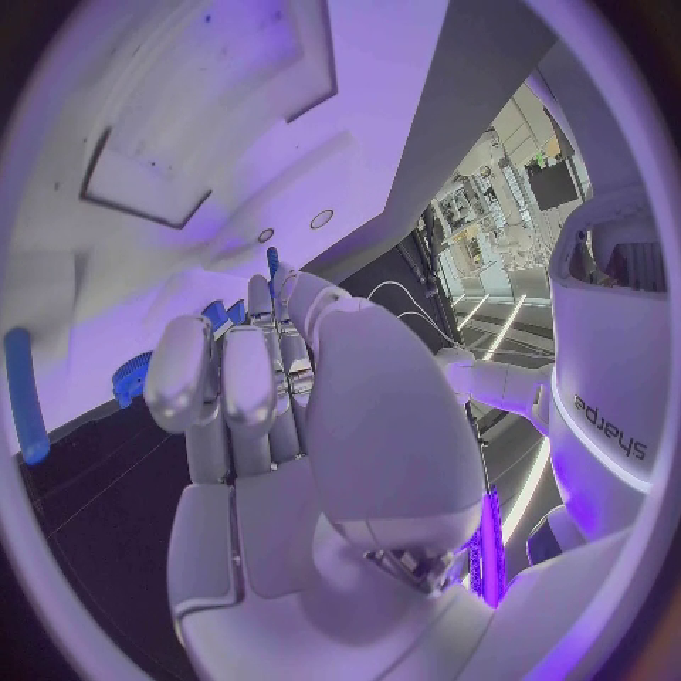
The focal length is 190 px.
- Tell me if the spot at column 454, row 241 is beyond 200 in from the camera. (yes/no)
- No
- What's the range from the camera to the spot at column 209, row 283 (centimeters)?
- 12.8 cm
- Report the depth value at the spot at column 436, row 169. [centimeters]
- 18.8 cm
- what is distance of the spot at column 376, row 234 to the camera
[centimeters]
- 34.4 cm
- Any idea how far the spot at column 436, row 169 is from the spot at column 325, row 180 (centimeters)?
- 18.3 cm
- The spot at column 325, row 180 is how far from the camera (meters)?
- 0.110 m
